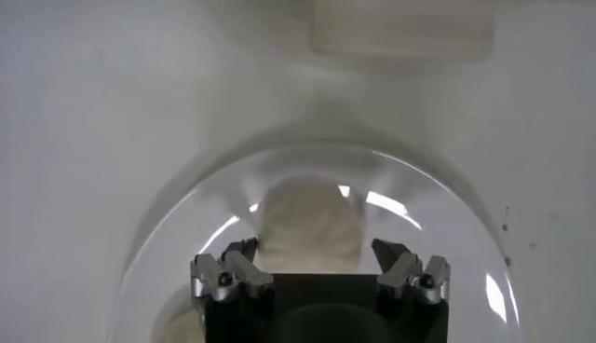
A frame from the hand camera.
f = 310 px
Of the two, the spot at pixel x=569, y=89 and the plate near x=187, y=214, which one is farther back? The spot at pixel x=569, y=89
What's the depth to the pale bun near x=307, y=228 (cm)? 25.8 centimetres
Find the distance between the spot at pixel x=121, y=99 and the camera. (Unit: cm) 24.7 centimetres
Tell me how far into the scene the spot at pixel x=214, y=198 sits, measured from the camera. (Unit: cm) 23.0 centimetres
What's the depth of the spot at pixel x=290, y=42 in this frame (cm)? 25.5 centimetres
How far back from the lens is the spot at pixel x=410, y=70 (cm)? 26.1 centimetres
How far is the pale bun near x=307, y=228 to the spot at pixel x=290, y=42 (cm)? 15.7 centimetres
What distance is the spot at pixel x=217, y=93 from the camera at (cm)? 25.2 centimetres
